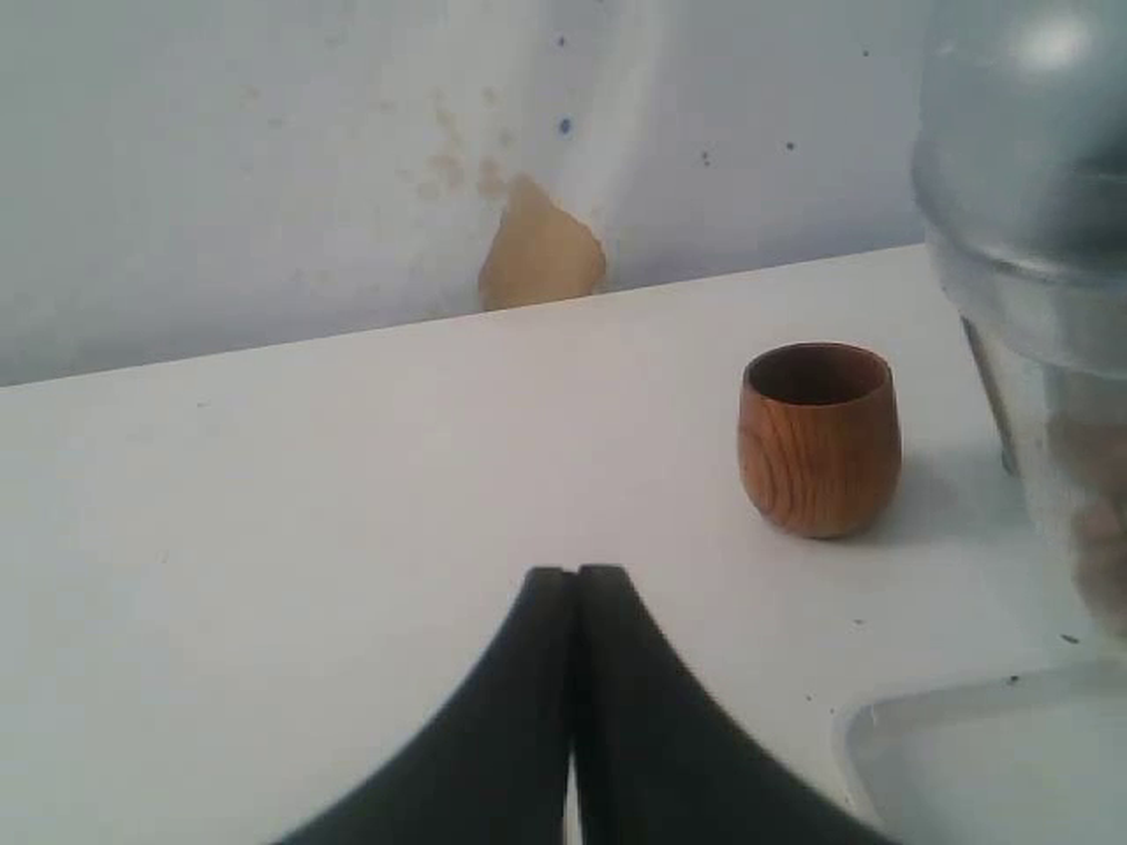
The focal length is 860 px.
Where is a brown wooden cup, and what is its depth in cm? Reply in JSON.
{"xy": [819, 442], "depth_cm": 37.8}
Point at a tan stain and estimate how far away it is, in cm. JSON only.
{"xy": [541, 247], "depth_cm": 74.7}
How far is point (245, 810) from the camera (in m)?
0.33
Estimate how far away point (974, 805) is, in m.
0.28
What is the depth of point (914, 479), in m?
0.45
